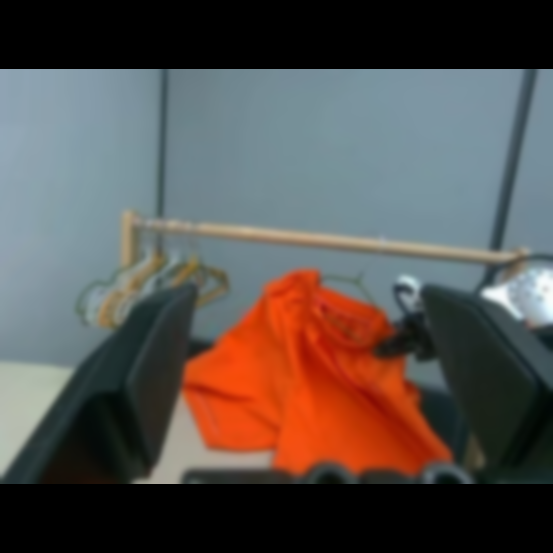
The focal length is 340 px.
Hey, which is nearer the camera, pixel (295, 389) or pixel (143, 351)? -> Pixel (143, 351)
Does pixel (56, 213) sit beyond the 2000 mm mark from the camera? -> No
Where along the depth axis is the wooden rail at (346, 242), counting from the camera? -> 580 mm
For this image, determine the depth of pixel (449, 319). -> 91 mm
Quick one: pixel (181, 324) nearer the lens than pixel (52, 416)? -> No
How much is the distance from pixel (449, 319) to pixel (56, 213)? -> 998 mm
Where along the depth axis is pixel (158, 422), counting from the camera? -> 76 mm
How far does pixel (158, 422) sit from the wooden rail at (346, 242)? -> 533 mm
